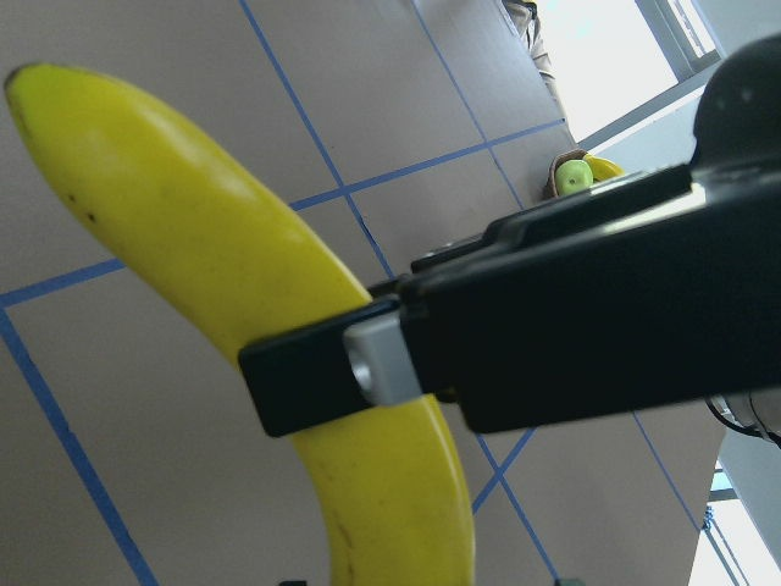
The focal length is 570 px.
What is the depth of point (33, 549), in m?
0.362
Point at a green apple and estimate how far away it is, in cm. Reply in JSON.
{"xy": [574, 176], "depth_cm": 106.1}
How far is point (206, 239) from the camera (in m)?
0.125
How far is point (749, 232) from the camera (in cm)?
7.9
